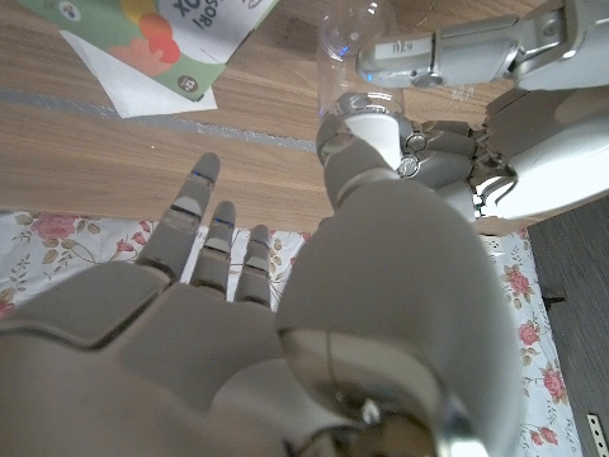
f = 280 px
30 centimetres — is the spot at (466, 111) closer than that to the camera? no
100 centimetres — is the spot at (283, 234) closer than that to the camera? yes
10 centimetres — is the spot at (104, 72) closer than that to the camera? no
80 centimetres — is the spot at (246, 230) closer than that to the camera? yes
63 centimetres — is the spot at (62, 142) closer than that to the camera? yes
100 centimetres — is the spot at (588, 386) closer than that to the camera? no
